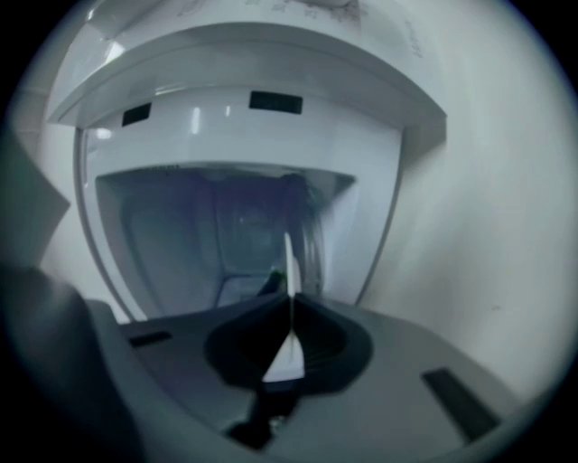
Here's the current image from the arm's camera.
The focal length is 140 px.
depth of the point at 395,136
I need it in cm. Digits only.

6.3

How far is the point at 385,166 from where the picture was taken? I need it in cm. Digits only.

7.0

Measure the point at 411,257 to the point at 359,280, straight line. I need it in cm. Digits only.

4.4

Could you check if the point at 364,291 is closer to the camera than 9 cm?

No

